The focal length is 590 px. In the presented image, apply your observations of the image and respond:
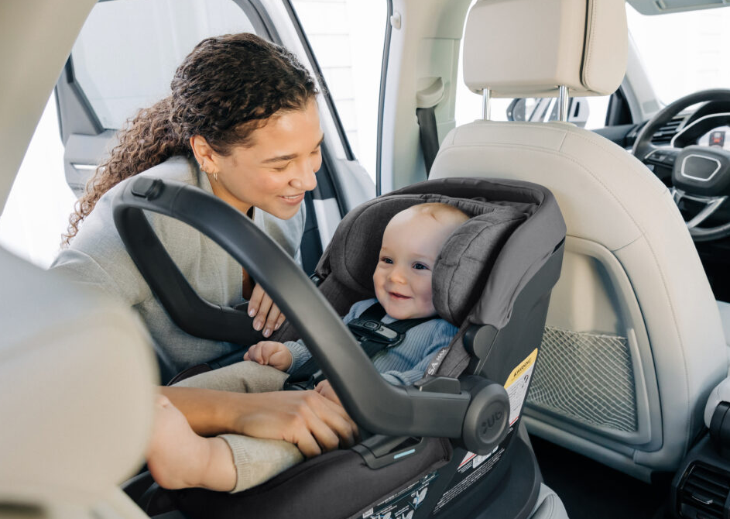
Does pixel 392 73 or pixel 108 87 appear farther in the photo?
pixel 108 87

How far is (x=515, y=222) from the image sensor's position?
1203 millimetres

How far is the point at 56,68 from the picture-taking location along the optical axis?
88 centimetres

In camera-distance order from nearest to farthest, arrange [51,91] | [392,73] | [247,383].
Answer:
[51,91] < [247,383] < [392,73]

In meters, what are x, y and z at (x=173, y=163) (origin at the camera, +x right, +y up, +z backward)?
(-0.45, 0.22, -1.39)

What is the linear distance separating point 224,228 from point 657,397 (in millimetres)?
1211

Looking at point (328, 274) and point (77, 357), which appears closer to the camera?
point (77, 357)

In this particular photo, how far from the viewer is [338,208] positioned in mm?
2497

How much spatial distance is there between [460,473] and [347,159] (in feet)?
5.22

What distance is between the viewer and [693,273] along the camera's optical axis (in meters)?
1.35

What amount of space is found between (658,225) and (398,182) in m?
1.31

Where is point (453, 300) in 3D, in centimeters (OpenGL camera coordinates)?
(17, -8, -115)

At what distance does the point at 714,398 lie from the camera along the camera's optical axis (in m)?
1.32

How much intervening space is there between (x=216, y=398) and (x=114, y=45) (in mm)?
2976

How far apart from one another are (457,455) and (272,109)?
2.52 ft

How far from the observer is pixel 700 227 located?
2222 millimetres

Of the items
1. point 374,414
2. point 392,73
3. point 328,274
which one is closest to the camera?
point 374,414

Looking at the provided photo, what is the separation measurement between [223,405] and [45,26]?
2.05 feet

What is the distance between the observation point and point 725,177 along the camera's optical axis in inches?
80.1

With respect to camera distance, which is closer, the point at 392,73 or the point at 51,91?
the point at 51,91

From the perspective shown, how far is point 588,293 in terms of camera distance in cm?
144

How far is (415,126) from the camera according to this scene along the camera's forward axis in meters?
2.43

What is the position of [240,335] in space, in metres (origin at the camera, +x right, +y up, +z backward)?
(-0.30, -0.18, -1.41)
